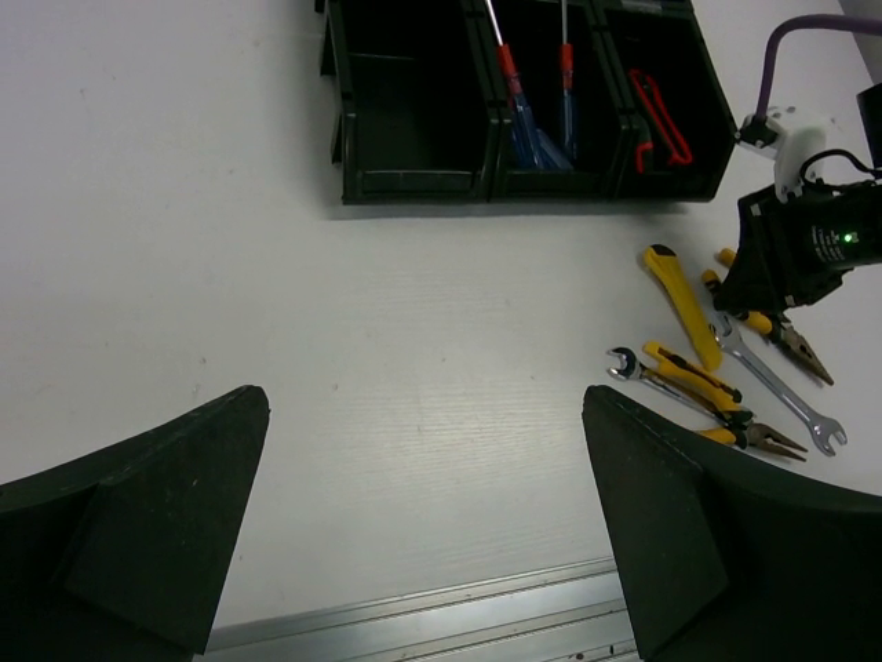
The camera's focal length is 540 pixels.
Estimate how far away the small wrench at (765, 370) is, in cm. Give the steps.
Real size ≈ 16.0 cm
Endpoints: (712, 315), (830, 437)
Apparent size = √((830 - 712)² + (437 - 315)²) = 170 px
Distance from the camera = focal length × real size / apparent size = 540 × 16.0 / 170 = 50.8 cm
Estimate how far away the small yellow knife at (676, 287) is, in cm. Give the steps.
Real size ≈ 12.4 cm
Endpoints: (652, 245), (720, 364)
Apparent size = √((720 - 652)² + (364 - 245)²) = 137 px
Distance from the camera = focal length × real size / apparent size = 540 × 12.4 / 137 = 48.9 cm
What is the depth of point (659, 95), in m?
0.543
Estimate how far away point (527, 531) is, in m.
0.396
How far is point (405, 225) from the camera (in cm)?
44.3
